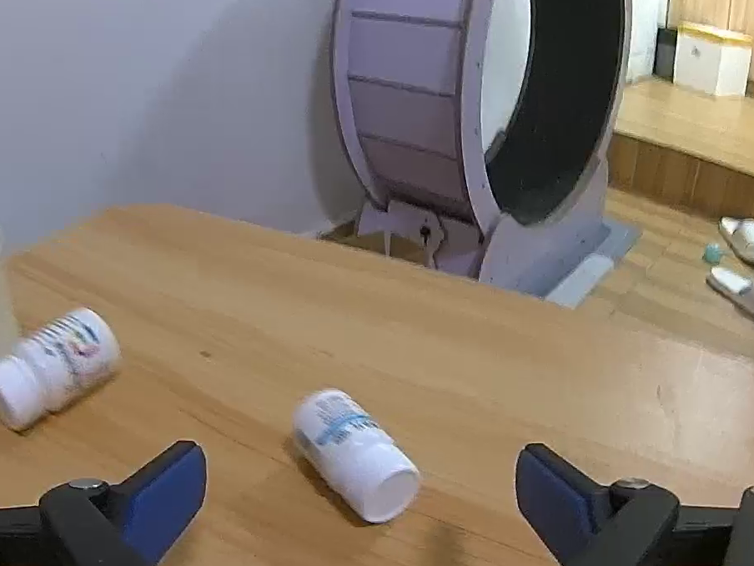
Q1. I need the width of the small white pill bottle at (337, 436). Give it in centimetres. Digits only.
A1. 2.6

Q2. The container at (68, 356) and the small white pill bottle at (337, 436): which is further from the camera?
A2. container

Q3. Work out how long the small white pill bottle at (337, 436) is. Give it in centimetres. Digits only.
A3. 5.2

